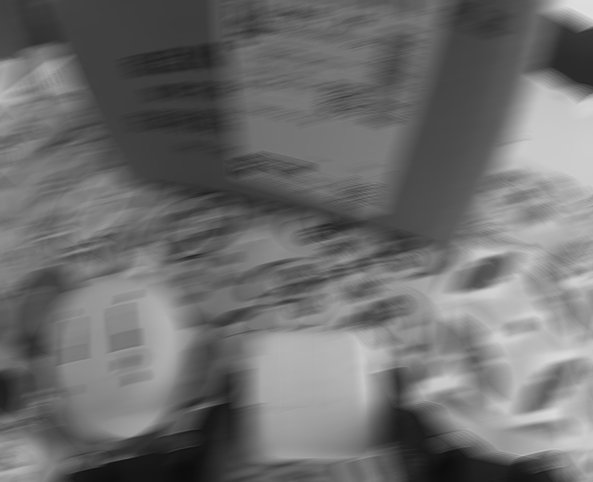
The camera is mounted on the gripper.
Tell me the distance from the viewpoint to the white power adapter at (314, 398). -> Approximately 91 mm.
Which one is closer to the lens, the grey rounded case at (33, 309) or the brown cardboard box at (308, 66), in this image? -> The brown cardboard box.
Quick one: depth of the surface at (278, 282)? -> Approximately 159 mm.
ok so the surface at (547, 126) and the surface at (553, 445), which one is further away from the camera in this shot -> The surface at (547, 126).
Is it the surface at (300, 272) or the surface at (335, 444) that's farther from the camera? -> The surface at (300, 272).
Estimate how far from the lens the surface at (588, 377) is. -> Approximately 108 mm.
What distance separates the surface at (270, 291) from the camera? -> Approximately 156 mm.
